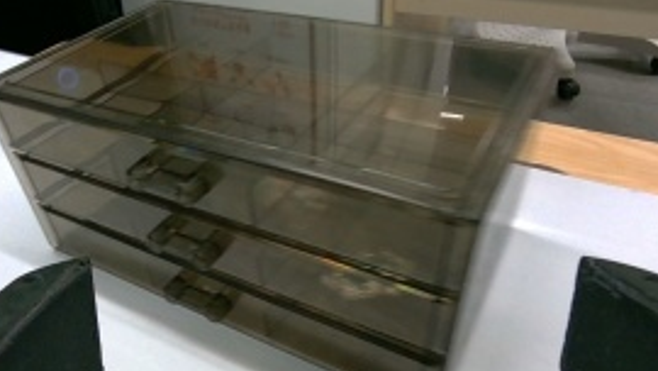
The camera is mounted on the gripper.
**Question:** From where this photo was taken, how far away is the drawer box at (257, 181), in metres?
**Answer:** 0.185 m

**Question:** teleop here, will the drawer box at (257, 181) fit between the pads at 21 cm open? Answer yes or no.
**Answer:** Yes

